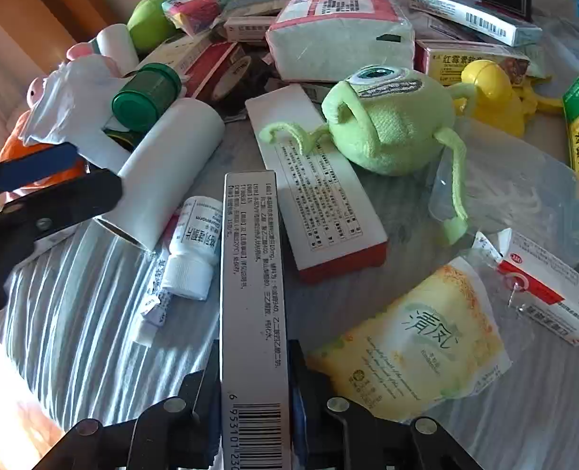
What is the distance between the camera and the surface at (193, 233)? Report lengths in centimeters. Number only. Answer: 13.4
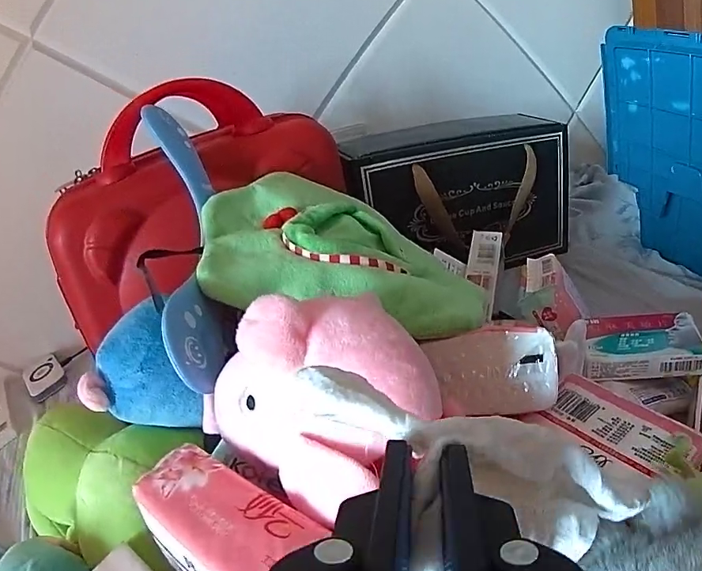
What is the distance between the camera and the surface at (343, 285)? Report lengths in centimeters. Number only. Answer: 30.1
